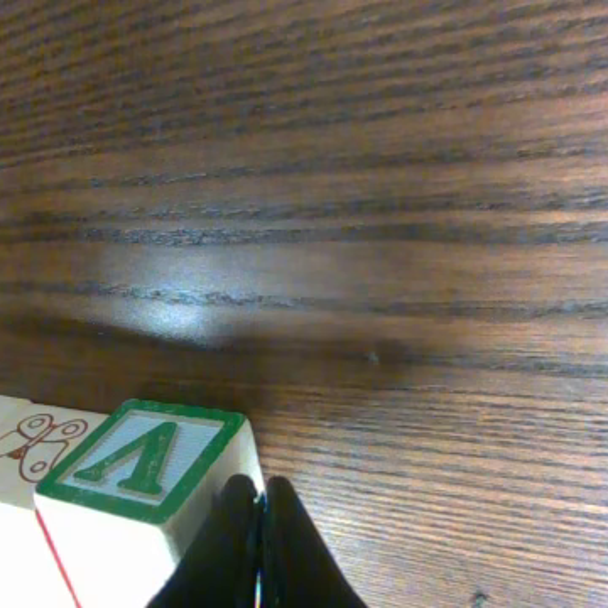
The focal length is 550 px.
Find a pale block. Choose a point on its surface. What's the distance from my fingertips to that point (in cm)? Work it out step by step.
Where the fingertips would meet: at (254, 503), depth ~ 9.5 cm
Pale block: at (127, 495), depth ~ 9.0 cm
Forward = object depth - fingertip depth = 9.0 - 9.5 = -0.5 cm
Right of the fingertips ~ -2.1 cm
Down from the fingertips ~ -0.3 cm
Straight-line distance = sqrt(forward**2 + right**2 + down**2) = sqrt((-0.5)**2 + (-2.1)**2 + (-0.3)**2) = 2.2 cm
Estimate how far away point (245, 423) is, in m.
0.10
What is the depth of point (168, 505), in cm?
8.6
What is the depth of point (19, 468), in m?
0.11
